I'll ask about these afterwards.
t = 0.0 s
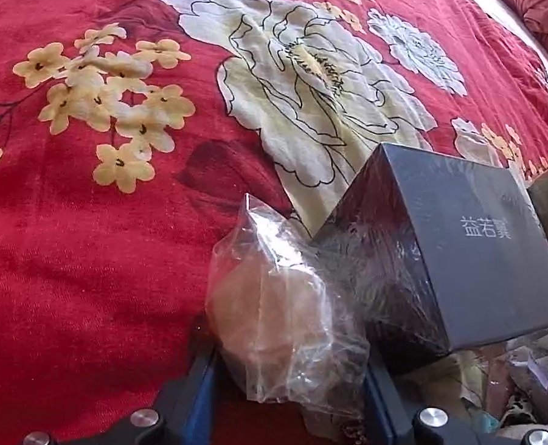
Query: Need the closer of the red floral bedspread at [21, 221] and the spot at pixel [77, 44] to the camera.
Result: The red floral bedspread at [21, 221]
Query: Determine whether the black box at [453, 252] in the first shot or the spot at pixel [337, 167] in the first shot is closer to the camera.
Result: The black box at [453, 252] in the first shot
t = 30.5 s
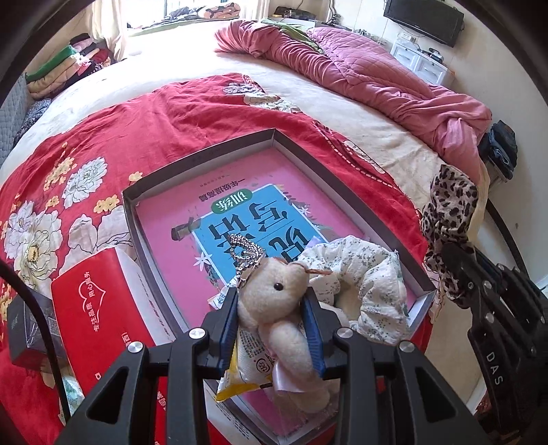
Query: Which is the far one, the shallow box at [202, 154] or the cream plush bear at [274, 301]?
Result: The shallow box
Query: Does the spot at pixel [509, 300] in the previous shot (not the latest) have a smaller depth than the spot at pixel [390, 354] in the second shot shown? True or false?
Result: False
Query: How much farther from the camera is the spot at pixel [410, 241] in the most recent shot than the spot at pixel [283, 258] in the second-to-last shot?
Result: 0.133 m
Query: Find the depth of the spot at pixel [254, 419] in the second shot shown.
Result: 0.126 m
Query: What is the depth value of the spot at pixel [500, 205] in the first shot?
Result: 0.124 m
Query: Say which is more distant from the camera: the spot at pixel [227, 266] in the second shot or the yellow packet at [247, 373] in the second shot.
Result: The spot at pixel [227, 266] in the second shot
